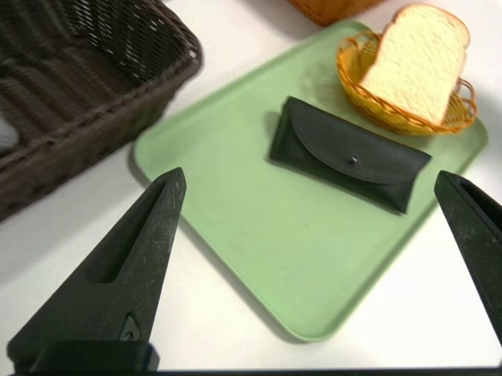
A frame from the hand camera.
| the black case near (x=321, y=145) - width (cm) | 6.6 |
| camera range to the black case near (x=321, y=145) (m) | 0.353 |
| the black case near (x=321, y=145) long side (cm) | 15.8 |
